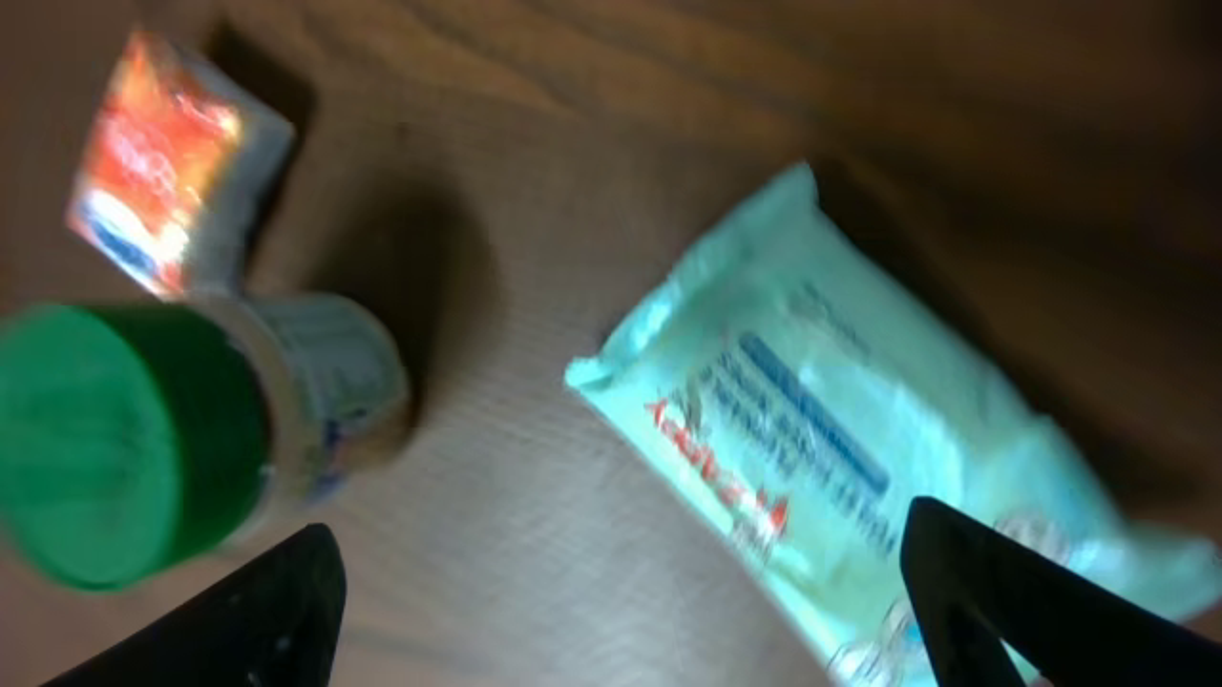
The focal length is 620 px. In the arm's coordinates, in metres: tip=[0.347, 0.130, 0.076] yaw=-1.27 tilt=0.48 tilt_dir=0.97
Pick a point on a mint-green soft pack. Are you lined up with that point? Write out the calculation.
Mint-green soft pack: pixel (812, 409)
Going straight down, the gripper lands at: (685, 466)
Offset right in the image ≈ 0.029 m
Offset up in the image ≈ 0.016 m
Image right, in the arm's axes = (cos(yaw), sin(yaw)) = (cos(-1.27), sin(-1.27)) = (0.296, -0.955)
Image up, in the arm's axes = (-sin(yaw), cos(yaw)) = (0.955, 0.296)
Move = offset right · image right + offset up · image up = 0.029 · (0.296, -0.955) + 0.016 · (0.955, 0.296) = (0.024, -0.023) m
Target = tip + move = (0.347, 0.130) + (0.024, -0.023) = (0.371, 0.107) m
Distance to move = √(0.024² + (-0.023)²) = 0.033 m
Lined up (within 0.02 m)? 0.033 ≥ 0.02, so no
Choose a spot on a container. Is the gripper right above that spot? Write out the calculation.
Container: pixel (197, 413)
Going straight down, the gripper lands at: (685, 466)
Offset right in the image ≈ -0.097 m
Offset up in the image ≈ 0.015 m
Image right, in the arm's axes = (cos(yaw), sin(yaw)) = (cos(-1.27), sin(-1.27)) = (0.296, -0.955)
Image up, in the arm's axes = (-sin(yaw), cos(yaw)) = (0.955, 0.296)
Move = offset right · image right + offset up · image up = -0.097 · (0.296, -0.955) + 0.015 · (0.955, 0.296) = (-0.014, 0.097) m
Target = tip + move = (0.347, 0.130) + (-0.014, 0.097) = (0.333, 0.227) m
Distance to move = √((-0.014)² + 0.097²) = 0.098 m
Lined up (within 0.02 m)? 0.098 ≥ 0.02, so no
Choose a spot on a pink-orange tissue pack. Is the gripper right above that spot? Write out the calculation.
Pink-orange tissue pack: pixel (188, 142)
Going straight down, the gripper lands at: (685, 466)
Offset right in the image ≈ -0.157 m
Offset up in the image ≈ 0.089 m
Image right, in the arm's axes = (cos(yaw), sin(yaw)) = (cos(-1.27), sin(-1.27)) = (0.296, -0.955)
Image up, in the arm's axes = (-sin(yaw), cos(yaw)) = (0.955, 0.296)
Move = offset right · image right + offset up · image up = -0.157 · (0.296, -0.955) + 0.089 · (0.955, 0.296) = (0.039, 0.176) m
Target = tip + move = (0.347, 0.130) + (0.039, 0.176) = (0.386, 0.306) m
Distance to move = √(0.039² + 0.176²) = 0.180 m
Lined up (within 0.02 m)? 0.180 ≥ 0.02, so no
